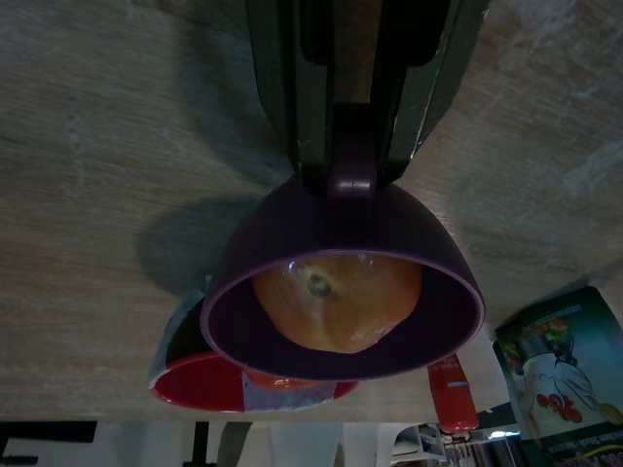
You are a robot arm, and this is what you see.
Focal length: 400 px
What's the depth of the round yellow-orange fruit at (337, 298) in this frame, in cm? Roughly 12.7 cm
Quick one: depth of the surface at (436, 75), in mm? Roughly 63 mm
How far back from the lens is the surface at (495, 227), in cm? Roughly 23.9 cm
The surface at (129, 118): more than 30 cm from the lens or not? No
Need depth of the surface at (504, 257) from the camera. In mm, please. Roughly 268 mm
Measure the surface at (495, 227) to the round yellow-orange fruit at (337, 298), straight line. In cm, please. Roughly 15.5 cm
